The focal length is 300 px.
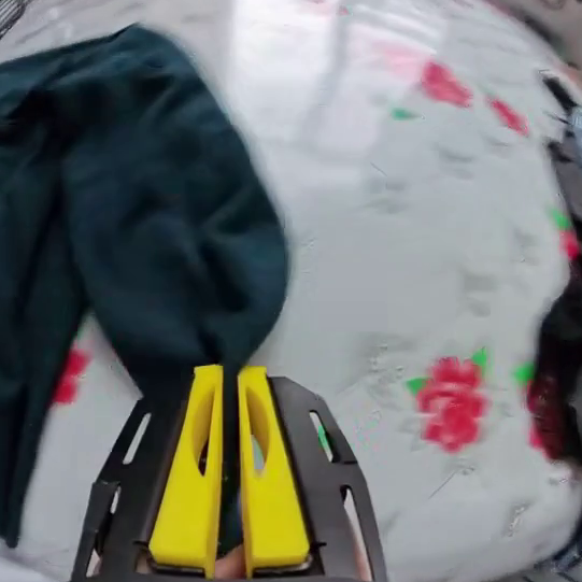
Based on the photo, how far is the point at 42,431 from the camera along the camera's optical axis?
13.2 cm

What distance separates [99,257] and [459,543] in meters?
0.343

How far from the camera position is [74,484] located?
12.7 centimetres

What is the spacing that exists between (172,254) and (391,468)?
0.193m

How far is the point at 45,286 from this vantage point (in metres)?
0.158

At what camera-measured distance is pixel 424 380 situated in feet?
0.634

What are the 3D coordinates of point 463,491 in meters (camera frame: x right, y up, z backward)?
(0.143, -0.137, -0.183)

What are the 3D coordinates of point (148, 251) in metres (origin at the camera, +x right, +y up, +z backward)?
(-0.082, 0.027, -0.168)

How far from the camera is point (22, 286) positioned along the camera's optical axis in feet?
0.502

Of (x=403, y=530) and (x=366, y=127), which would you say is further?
(x=366, y=127)

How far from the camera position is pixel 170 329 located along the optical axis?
15.3 cm

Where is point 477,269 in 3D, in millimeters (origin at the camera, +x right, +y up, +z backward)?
(146, 24, -223)

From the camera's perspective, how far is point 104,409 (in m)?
0.143

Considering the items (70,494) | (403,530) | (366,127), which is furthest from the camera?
(366,127)

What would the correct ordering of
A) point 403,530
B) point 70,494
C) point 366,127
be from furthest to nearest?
point 366,127 > point 403,530 > point 70,494

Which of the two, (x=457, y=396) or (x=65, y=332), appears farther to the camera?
(x=457, y=396)

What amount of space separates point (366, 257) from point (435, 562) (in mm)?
238

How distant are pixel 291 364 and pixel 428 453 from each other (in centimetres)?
12.0

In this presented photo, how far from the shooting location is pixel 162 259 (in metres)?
0.167

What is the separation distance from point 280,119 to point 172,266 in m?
0.144

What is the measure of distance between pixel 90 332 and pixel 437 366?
22.9 centimetres

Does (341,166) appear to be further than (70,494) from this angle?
Yes

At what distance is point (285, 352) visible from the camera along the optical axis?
6.74 inches
